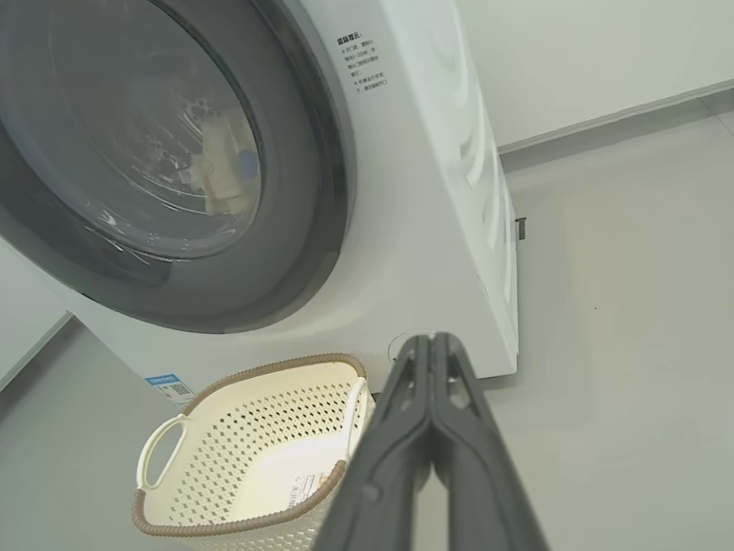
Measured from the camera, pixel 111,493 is 827 mm away.
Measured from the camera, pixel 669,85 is 892 mm away.
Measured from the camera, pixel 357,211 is 486 mm away.
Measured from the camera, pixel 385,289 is 545 mm away.
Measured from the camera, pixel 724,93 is 961 mm away.
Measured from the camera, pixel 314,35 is 385 mm away.
